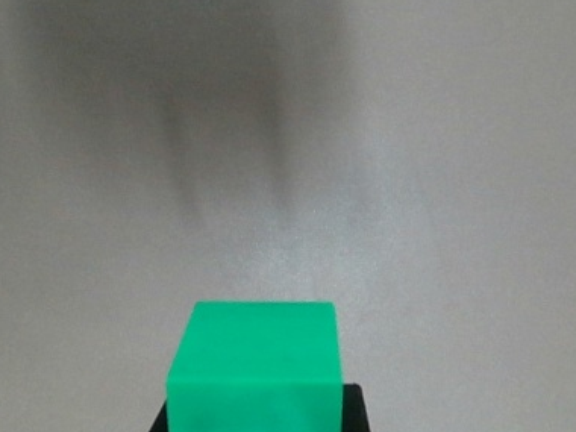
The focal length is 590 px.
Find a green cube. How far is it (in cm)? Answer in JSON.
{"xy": [255, 385], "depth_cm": 11.2}
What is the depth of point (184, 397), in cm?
11.3
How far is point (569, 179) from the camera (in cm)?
28.4
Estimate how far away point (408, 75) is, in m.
0.271
